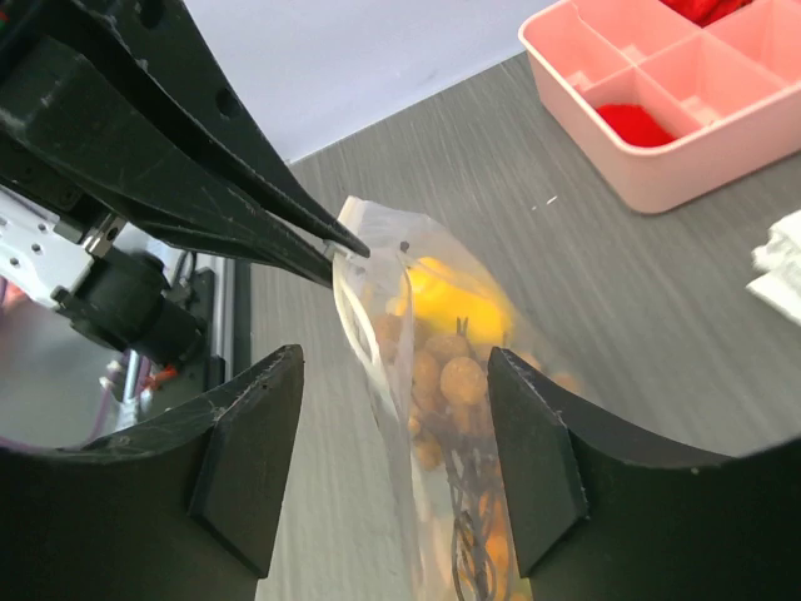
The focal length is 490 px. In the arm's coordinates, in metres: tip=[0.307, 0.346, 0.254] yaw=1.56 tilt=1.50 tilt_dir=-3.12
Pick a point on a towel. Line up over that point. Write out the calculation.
Towel: pixel (777, 259)
Going straight down, the gripper lands at: (518, 518)
Gap right in the picture ~ 0.198 m
Gap up in the picture ~ 0.141 m
Picture right, in the arm's axes = (cos(yaw), sin(yaw)) = (cos(1.56), sin(1.56)) = (0.011, 1.000)
Picture up, in the arm's axes = (-sin(yaw), cos(yaw)) = (-1.000, 0.011)
Move = gap right * picture right + gap up * picture up = 0.198 * (0.011, 1.000) + 0.141 * (-1.000, 0.011) = (-0.139, 0.200) m
Target = tip + move = (0.307, 0.346) + (-0.139, 0.200) = (0.168, 0.546) m
Distance to move = sqrt((-0.139)**2 + 0.200**2) = 0.244 m
Already lined up (within 0.02 m)? 0.244 >= 0.02, so no
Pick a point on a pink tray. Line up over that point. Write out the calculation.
Pink tray: pixel (719, 84)
Going straight down, the gripper lands at: (518, 518)
Gap right in the picture ~ 0.221 m
Gap up in the picture ~ 0.321 m
Picture right, in the arm's axes = (cos(yaw), sin(yaw)) = (cos(1.56), sin(1.56)) = (0.011, 1.000)
Picture up, in the arm's axes = (-sin(yaw), cos(yaw)) = (-1.000, 0.011)
Move = gap right * picture right + gap up * picture up = 0.221 * (0.011, 1.000) + 0.321 * (-1.000, 0.011) = (-0.319, 0.225) m
Target = tip + move = (0.307, 0.346) + (-0.319, 0.225) = (-0.012, 0.571) m
Distance to move = sqrt((-0.319)**2 + 0.225**2) = 0.390 m
Already lined up (within 0.02 m)? 0.390 >= 0.02, so no
